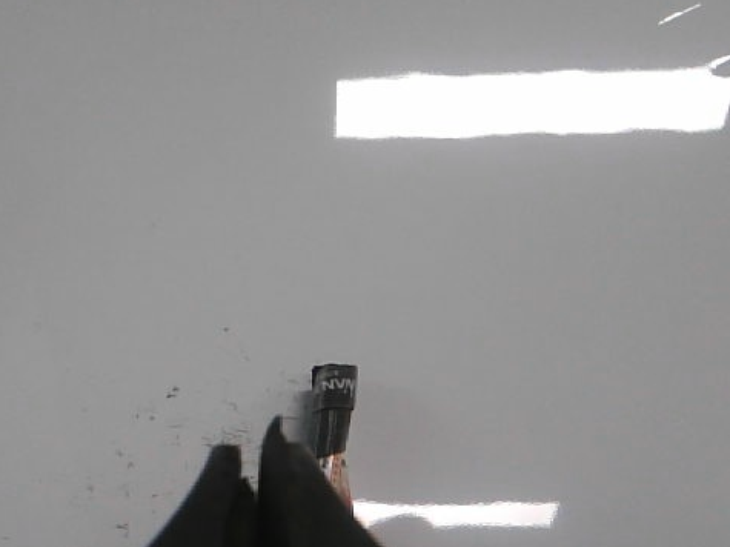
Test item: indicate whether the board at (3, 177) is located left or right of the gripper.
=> Left.
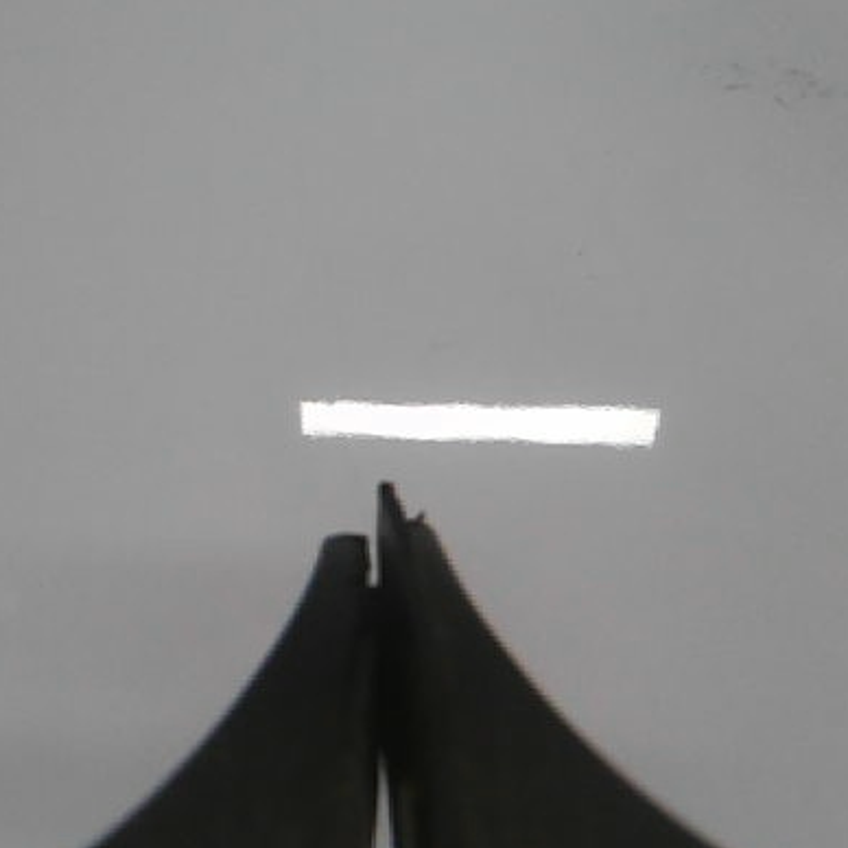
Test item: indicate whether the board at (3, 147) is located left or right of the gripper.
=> Left.
